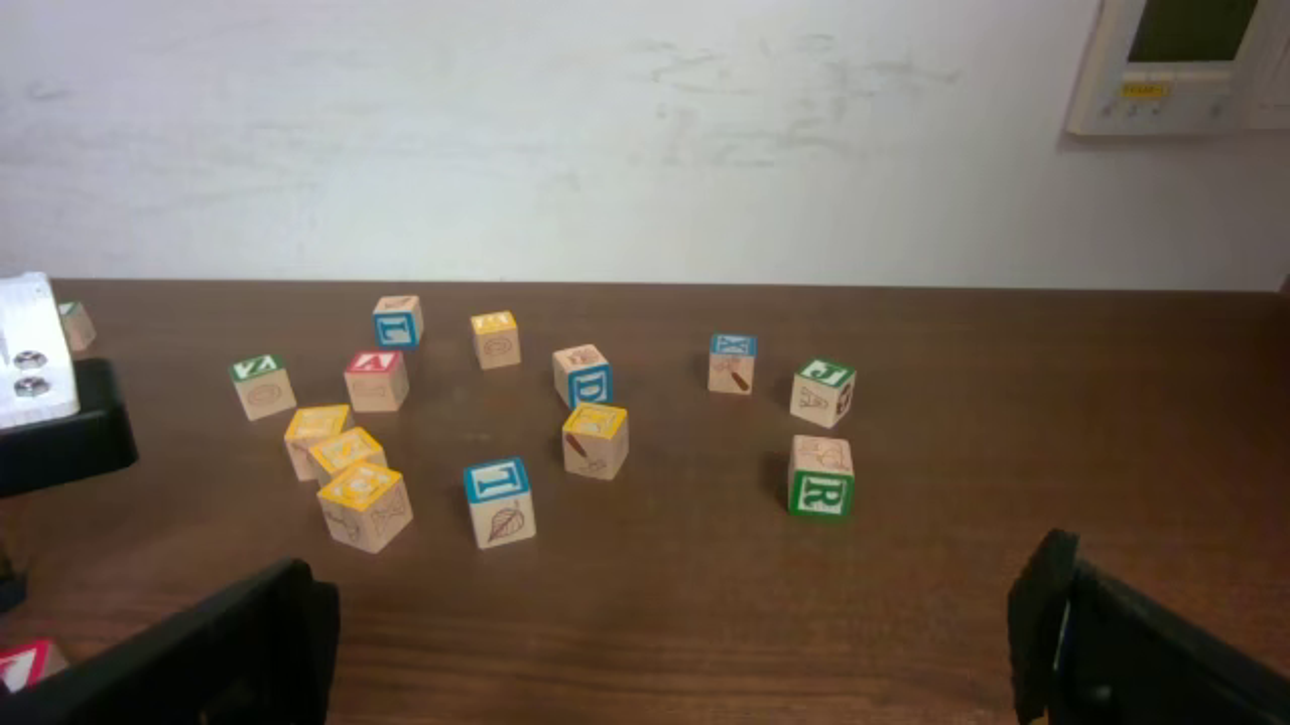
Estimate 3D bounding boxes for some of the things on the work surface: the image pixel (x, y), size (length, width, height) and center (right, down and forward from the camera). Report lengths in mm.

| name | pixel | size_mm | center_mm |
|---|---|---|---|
| wooden alphabet block | [498, 492] | [30, 25, 33] | [-74, 73, 334] |

